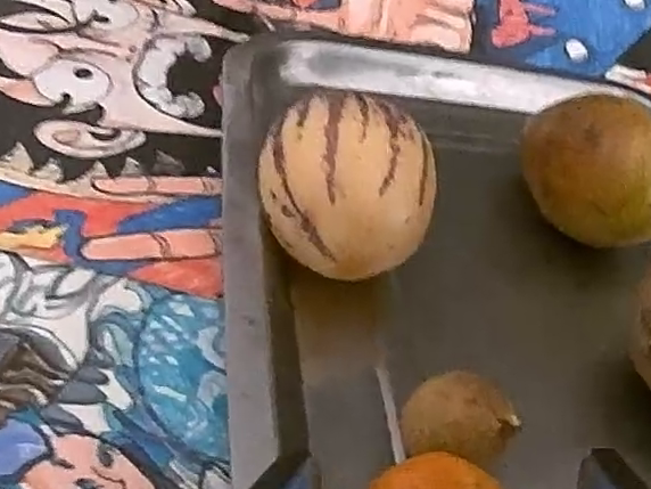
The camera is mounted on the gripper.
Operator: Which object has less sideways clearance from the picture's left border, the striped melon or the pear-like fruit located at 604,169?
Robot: the striped melon
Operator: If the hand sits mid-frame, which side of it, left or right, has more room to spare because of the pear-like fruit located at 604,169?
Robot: left
